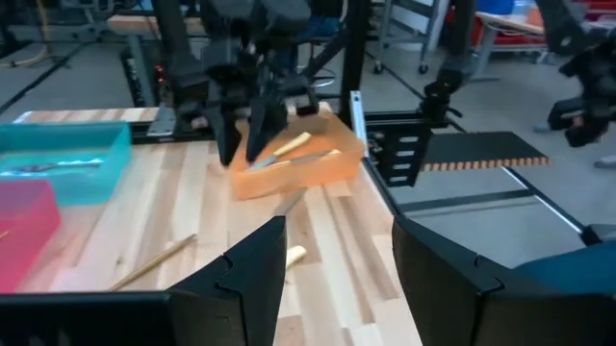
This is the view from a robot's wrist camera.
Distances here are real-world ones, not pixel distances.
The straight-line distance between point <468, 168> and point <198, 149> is 2.123 meters.
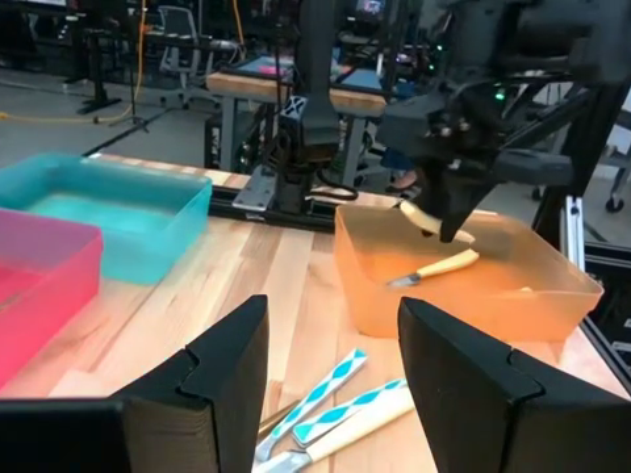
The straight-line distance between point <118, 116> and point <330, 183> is 3.689 meters.
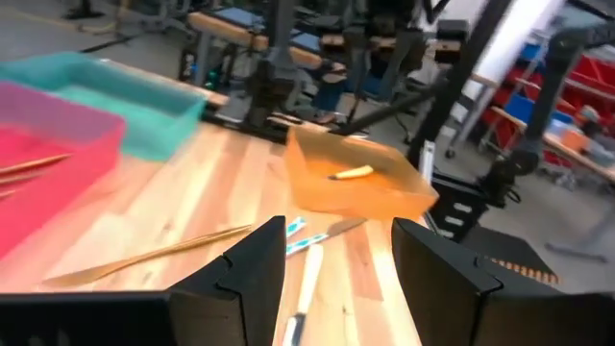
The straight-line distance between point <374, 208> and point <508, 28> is 4.337 meters.
